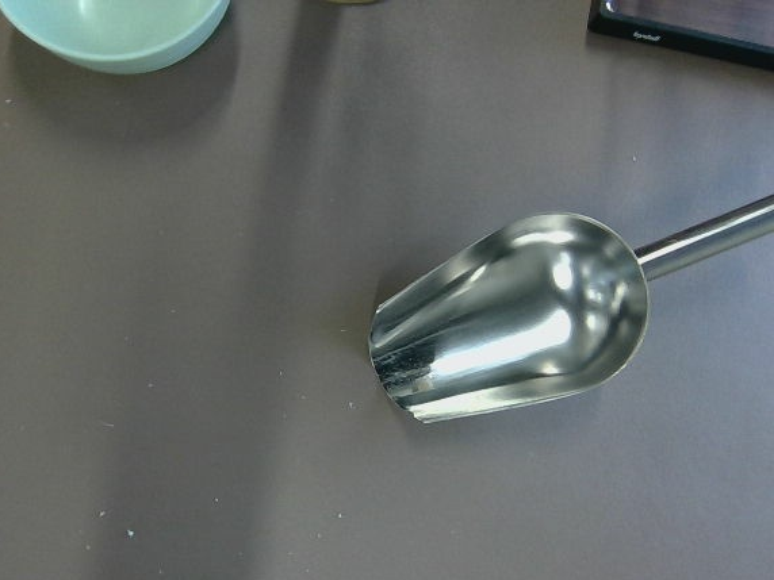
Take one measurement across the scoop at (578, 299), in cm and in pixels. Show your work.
Actual size ≈ 9.1 cm
Opposite edges: (554, 214), (602, 382)
Size in the image = √((602 − 554)² + (382 − 214)²) = 175 px
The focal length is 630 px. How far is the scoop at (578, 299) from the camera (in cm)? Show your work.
Distance = focal length × actual size / size in the image = 630 × 9.1 / 175 = 32.8 cm
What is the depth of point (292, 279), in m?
0.36
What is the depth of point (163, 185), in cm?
36.3
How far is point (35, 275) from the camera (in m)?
0.36
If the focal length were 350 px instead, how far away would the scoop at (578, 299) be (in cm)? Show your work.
Distance = focal length × actual size / size in the image = 350 × 9.1 / 175 = 18.2 cm
